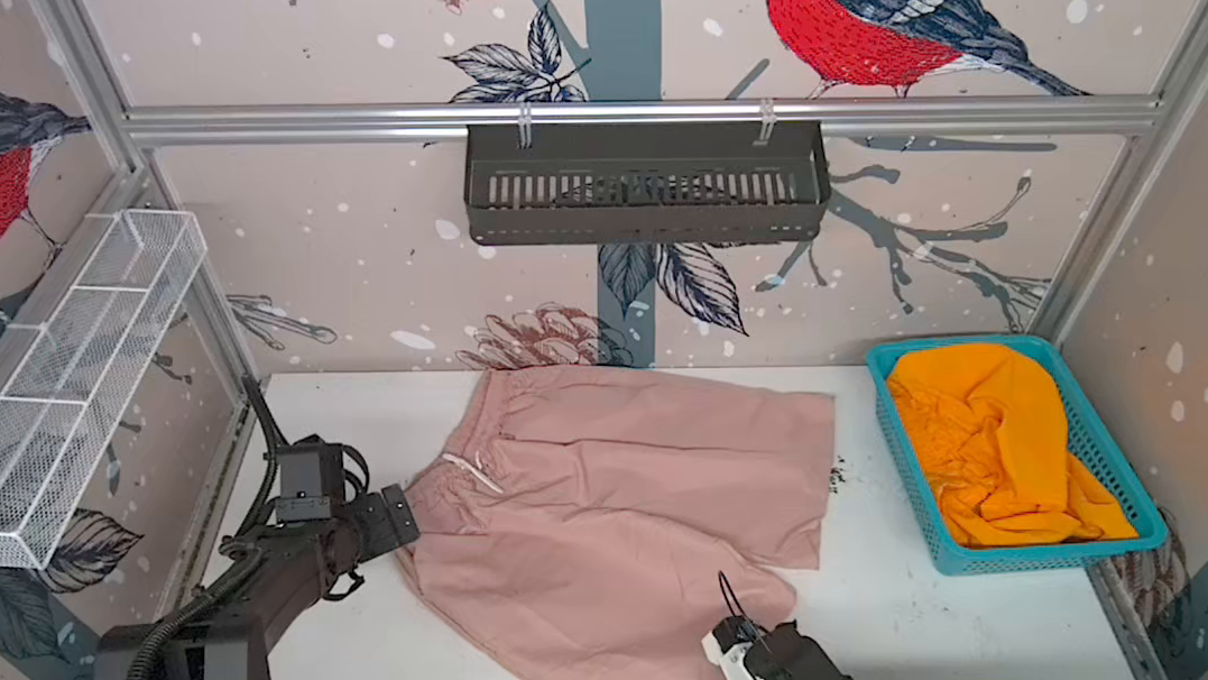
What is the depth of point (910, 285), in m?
1.154
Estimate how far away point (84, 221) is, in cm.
89.1
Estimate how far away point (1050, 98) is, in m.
0.945
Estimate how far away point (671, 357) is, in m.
1.251
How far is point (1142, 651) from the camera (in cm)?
99.7
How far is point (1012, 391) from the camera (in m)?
1.083
